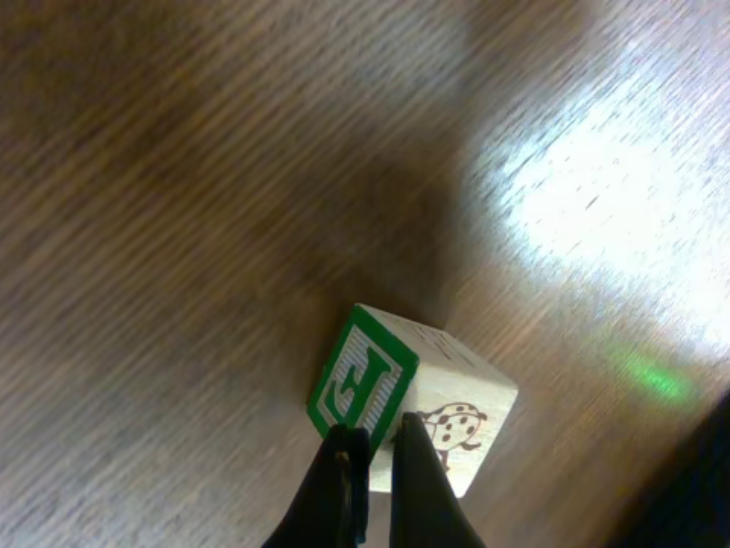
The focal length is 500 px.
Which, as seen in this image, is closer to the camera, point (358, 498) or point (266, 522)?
point (358, 498)

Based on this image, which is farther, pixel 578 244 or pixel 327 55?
pixel 578 244

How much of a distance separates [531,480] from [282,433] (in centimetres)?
10.2

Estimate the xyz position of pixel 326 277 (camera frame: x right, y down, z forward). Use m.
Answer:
(-0.009, 0.001, 0.112)

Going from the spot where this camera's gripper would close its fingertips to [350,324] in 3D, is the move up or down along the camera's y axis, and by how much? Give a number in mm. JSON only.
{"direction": "up", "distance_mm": 22}

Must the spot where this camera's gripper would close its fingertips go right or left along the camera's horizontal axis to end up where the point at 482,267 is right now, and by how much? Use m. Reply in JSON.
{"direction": "right", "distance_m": 0.033}

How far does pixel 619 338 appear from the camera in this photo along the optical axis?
0.562 ft

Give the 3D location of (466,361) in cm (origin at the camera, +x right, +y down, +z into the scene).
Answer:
(2.4, 2.1, 11.7)

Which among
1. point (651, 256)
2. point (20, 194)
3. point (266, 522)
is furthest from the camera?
point (651, 256)

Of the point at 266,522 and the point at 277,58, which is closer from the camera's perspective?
the point at 277,58

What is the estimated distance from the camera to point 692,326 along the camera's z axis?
19.1 centimetres

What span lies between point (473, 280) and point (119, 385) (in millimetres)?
88

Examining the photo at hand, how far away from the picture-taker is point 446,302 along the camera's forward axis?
0.428 ft

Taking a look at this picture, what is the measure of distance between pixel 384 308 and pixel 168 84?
0.222ft

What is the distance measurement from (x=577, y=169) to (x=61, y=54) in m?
0.12

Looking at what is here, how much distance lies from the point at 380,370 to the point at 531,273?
0.06 metres

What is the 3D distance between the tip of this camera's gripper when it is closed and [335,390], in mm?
19

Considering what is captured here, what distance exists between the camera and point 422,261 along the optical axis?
12.3 cm

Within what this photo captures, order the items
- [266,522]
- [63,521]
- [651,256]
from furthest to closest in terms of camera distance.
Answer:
[651,256]
[266,522]
[63,521]

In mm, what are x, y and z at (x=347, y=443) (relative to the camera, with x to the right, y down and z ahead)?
(-3, 31, 89)

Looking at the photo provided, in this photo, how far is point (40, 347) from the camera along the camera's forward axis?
0.09 m

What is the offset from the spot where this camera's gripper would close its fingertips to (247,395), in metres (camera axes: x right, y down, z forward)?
(-0.025, -0.006, 0.017)

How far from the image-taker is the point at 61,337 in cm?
9.1

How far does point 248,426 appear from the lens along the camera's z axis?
0.379 ft

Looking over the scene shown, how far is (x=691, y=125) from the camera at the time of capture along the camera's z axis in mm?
152

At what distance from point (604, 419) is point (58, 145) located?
18.9 centimetres

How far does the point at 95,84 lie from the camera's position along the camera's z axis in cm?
8.1
